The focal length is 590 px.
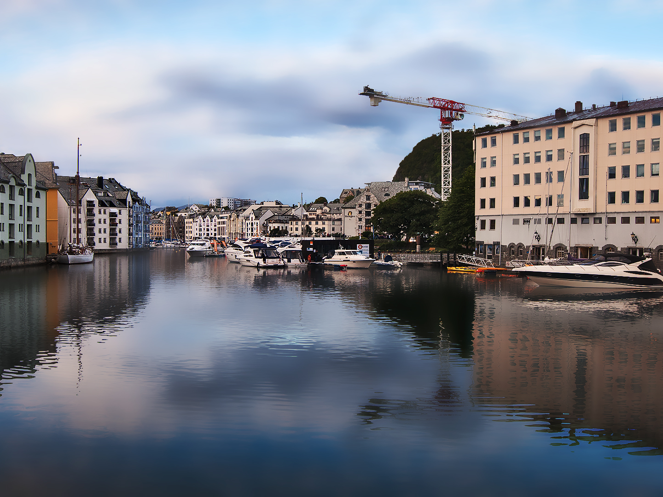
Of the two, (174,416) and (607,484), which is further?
(174,416)

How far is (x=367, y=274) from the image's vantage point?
7619 cm

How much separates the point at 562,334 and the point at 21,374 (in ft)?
76.7

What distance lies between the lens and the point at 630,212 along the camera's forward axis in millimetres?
73545

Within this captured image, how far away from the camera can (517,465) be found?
1224cm

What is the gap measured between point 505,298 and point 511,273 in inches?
1203

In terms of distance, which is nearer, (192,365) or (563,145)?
(192,365)

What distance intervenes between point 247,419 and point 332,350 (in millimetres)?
9792

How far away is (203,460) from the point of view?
492 inches

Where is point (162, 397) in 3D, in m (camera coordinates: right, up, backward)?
(-4.90, -4.33, -17.13)

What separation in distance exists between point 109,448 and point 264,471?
148 inches

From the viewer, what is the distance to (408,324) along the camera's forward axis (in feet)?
105

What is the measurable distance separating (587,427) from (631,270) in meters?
43.6

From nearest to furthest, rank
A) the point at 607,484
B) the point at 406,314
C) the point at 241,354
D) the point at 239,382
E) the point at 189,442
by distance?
the point at 607,484 → the point at 189,442 → the point at 239,382 → the point at 241,354 → the point at 406,314

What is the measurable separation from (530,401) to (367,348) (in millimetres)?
9233

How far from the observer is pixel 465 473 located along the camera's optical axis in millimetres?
11900

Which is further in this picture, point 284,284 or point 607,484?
point 284,284

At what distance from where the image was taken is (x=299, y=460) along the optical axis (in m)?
12.5

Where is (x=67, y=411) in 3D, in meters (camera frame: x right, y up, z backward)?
(-7.04, -4.36, -15.76)

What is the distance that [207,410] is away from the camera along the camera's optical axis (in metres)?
15.9

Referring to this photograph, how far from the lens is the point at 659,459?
12427 mm

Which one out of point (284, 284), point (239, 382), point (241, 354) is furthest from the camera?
point (284, 284)

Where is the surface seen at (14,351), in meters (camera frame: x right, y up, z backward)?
(-12.63, -4.13, -23.62)
